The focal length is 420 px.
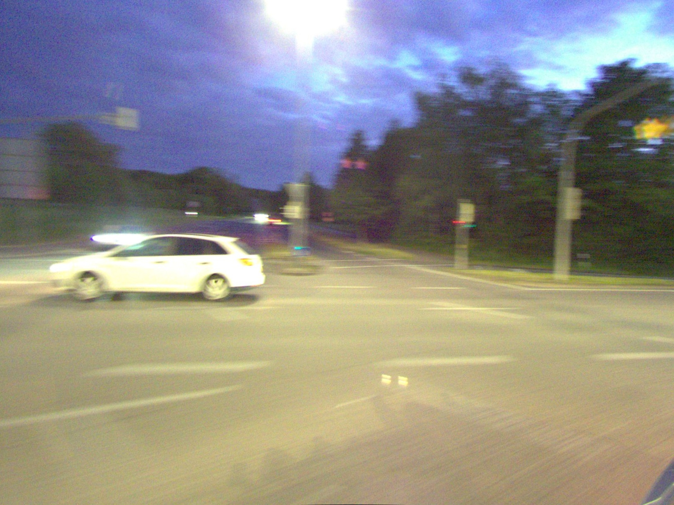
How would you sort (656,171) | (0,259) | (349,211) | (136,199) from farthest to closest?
(136,199), (349,211), (656,171), (0,259)

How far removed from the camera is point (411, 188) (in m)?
33.3

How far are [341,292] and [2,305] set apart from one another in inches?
273

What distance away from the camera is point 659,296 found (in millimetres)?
11849

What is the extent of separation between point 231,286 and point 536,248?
2512 cm

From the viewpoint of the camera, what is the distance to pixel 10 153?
2432cm

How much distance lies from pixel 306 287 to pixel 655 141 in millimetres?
25434

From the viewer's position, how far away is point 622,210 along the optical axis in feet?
84.7

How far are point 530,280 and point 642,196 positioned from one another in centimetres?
1415

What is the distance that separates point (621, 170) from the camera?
87.9ft

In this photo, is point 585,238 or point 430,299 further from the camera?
point 585,238

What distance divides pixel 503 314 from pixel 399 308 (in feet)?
6.92

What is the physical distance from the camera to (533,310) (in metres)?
8.94

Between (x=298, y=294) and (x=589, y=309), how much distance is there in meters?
6.69

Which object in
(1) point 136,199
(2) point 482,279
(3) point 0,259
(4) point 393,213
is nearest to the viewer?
(2) point 482,279

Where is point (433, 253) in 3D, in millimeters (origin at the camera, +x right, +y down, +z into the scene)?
(7727, 47, 32972)

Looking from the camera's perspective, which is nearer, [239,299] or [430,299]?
[239,299]

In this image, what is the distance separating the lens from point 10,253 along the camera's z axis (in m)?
19.9

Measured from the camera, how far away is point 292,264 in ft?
63.8

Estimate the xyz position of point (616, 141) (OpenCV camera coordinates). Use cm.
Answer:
(1928, -735, 2793)

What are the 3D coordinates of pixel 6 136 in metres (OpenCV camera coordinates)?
(-18.55, -6.25, 24.23)

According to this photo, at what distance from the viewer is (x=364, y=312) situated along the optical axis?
813 cm
